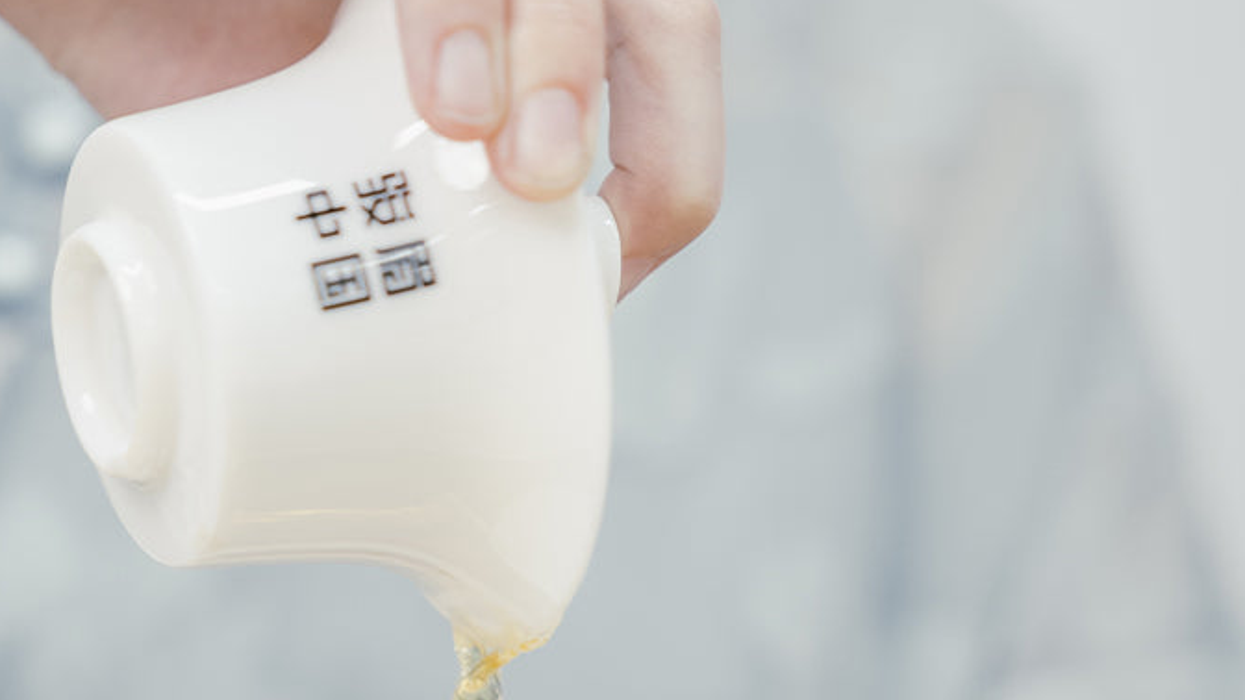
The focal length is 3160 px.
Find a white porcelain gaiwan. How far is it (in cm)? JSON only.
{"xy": [341, 337], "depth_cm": 39.3}
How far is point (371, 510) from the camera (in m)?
0.409
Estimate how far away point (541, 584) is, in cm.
41.5
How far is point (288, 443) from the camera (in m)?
0.394
